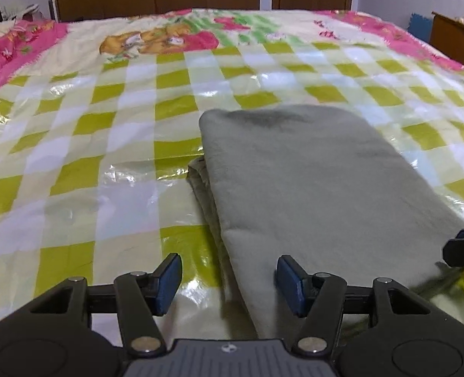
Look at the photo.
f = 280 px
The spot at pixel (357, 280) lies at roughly 0.16 meters from the camera.
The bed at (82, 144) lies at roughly 0.31 meters from the camera.
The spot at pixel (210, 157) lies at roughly 0.22 meters from the camera.
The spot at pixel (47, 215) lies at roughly 0.23 meters from the camera.
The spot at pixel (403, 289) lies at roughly 0.08 meters from the camera.
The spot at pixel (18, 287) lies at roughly 0.18 meters from the camera.
